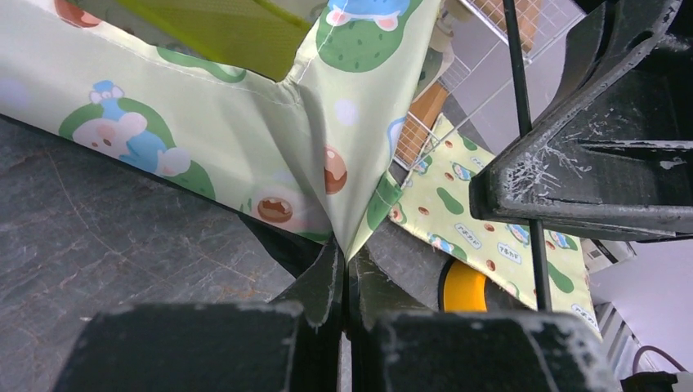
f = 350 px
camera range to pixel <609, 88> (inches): 4.6
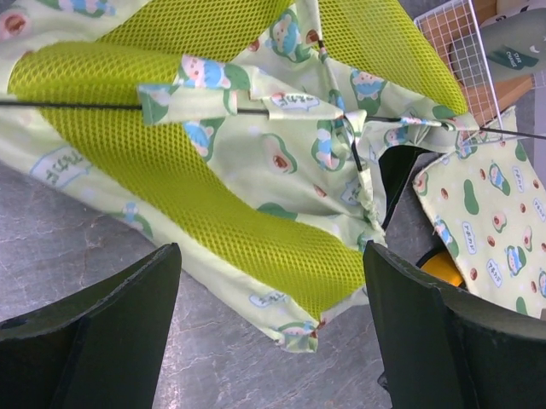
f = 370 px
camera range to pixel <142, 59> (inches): 9.7
